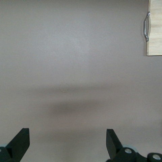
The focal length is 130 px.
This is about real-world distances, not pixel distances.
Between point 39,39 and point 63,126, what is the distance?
0.401 meters

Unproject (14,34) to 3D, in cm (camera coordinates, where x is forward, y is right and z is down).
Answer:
(52.9, -27.2, -19.1)

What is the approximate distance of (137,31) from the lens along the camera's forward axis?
561 millimetres

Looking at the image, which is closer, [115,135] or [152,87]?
[115,135]

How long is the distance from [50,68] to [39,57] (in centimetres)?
6.4

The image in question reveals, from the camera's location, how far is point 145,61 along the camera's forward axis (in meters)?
0.583

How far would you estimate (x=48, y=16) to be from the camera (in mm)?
528

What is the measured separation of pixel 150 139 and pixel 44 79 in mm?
580

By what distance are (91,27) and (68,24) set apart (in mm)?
97

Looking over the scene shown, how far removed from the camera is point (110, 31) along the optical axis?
21.77 inches

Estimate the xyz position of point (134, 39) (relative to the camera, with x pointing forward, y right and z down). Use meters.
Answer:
(0.565, 0.226, -0.179)

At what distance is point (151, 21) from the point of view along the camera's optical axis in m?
0.556

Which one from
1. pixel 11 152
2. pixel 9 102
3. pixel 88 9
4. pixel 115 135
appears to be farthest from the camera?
pixel 9 102

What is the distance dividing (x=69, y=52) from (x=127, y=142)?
0.511m

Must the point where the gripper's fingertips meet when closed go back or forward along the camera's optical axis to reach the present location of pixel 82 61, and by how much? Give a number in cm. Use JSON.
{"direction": "forward", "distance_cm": 40.1}

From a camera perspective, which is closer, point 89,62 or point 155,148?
point 89,62

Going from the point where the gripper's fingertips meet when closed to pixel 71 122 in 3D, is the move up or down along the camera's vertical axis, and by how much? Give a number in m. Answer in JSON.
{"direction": "down", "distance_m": 0.129}

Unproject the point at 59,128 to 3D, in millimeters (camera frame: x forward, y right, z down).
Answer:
(603, -100, 221)

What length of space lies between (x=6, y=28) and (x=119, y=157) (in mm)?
607

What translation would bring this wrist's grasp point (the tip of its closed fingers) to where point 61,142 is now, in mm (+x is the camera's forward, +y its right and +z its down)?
(451, -77, 228)

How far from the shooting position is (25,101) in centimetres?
57.4

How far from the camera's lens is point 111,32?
554 mm

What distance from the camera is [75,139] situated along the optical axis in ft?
2.021

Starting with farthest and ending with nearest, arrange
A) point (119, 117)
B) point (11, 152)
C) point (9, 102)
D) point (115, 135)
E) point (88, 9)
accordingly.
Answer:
point (119, 117) → point (9, 102) → point (88, 9) → point (115, 135) → point (11, 152)

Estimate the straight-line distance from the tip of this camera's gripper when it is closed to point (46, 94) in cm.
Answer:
43.4

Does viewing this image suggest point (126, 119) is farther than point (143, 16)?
Yes

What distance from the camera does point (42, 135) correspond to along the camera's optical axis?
1.975ft
